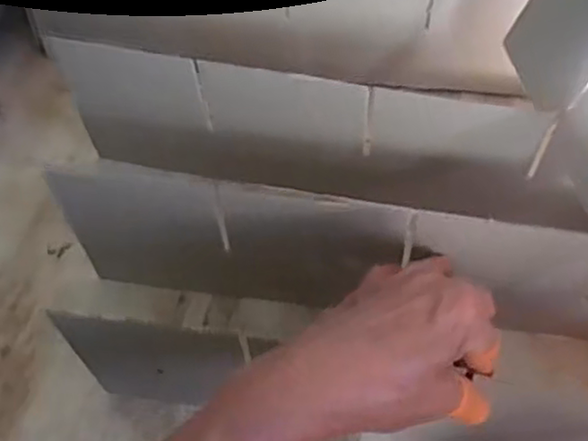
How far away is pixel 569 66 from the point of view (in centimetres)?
42.0

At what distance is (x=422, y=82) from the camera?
1.944 ft

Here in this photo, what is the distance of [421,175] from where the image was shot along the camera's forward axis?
511mm

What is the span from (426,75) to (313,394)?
1.244 ft

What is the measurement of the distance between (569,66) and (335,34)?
22.0 centimetres

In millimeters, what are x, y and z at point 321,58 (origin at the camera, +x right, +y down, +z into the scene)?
(23, -138, 597)

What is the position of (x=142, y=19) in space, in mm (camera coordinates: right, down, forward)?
(-127, -169, 594)

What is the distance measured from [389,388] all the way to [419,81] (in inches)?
14.39

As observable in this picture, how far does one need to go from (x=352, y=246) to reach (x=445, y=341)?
0.142 m

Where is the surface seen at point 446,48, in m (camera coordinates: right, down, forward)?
(0.126, -0.141, 0.570)

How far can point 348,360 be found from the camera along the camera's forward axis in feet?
0.922

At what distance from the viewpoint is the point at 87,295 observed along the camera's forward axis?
1.678ft

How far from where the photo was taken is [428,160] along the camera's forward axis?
1.618ft

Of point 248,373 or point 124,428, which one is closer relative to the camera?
point 248,373

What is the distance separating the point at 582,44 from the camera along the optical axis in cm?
41.1

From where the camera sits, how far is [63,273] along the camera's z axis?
1.736 ft

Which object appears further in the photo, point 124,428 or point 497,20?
point 497,20

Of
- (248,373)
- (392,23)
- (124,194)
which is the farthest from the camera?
(392,23)

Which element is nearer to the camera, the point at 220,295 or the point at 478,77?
the point at 220,295

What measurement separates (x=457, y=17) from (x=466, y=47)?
0.085 ft

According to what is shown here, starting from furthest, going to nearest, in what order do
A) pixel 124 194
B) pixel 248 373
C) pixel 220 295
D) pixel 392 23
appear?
pixel 392 23
pixel 220 295
pixel 124 194
pixel 248 373

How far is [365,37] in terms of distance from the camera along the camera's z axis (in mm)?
580

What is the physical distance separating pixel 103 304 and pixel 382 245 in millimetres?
211
